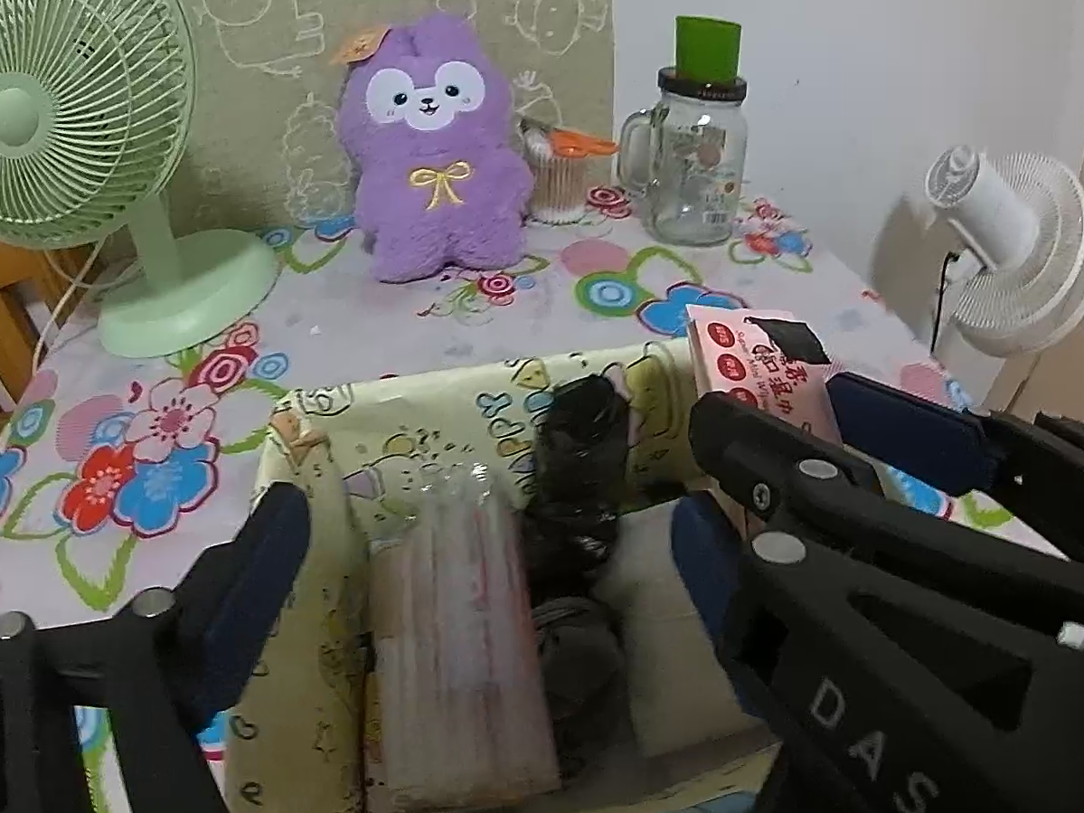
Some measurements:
The purple plush toy: how wide?
A: 8 inches
B: 13 inches
C: 5 inches
D: 3 inches
C: 5 inches

What's the camera depth reading for the green desk fan?
A: 2 inches
B: 8 inches
C: 1 inch
D: 4 inches
B: 8 inches

I'd like the distance from the camera to the purple plush toy.
A: 7 inches
B: 2 inches
C: 3 inches
D: 15 inches
D: 15 inches

